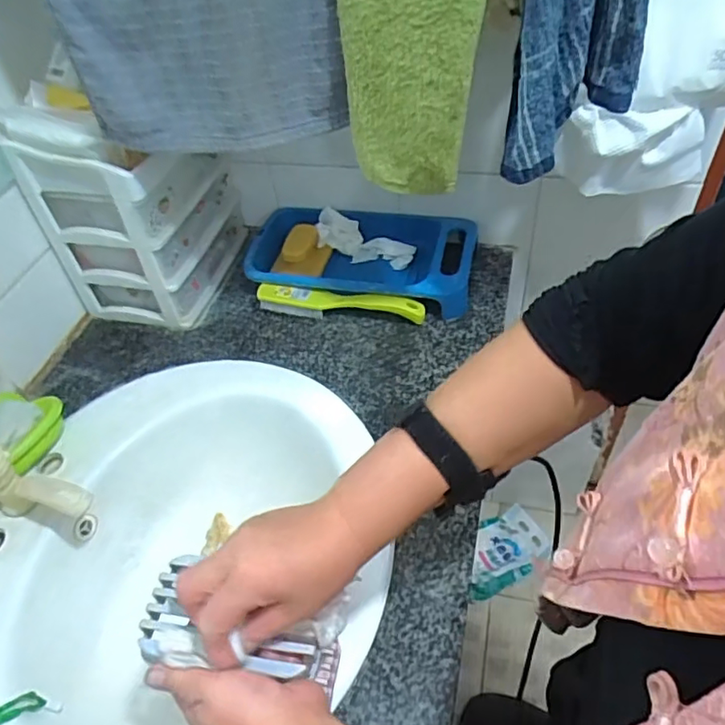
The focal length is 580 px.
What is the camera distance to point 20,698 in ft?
1.646

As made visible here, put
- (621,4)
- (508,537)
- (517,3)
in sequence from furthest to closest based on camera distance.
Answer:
(508,537)
(517,3)
(621,4)

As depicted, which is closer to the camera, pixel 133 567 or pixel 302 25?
pixel 302 25

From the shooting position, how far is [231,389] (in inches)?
28.17

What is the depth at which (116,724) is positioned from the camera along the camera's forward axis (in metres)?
0.550

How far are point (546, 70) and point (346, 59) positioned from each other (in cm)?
17.5

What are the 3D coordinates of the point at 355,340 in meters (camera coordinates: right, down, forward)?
(-0.009, -0.030, 0.785)

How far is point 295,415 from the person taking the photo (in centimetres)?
70.9

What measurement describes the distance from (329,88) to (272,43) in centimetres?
6.6

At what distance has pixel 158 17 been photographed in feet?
1.748

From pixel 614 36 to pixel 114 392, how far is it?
66.7 cm

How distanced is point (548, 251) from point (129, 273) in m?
0.615

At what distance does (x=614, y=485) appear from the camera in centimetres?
28.2

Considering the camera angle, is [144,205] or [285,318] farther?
[285,318]

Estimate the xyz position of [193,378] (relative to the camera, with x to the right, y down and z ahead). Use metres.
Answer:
(-0.218, 0.021, 0.749)

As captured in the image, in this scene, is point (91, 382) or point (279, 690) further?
point (91, 382)

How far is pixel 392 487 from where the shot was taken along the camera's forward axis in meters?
0.370

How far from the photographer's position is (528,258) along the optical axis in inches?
35.67

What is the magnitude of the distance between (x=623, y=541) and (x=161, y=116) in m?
0.574

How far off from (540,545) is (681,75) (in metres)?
1.040

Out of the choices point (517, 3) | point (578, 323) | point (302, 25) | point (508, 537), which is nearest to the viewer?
point (578, 323)

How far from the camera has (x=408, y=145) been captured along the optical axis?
1.765 feet

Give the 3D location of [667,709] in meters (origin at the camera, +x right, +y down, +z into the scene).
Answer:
(0.100, 0.114, 0.191)
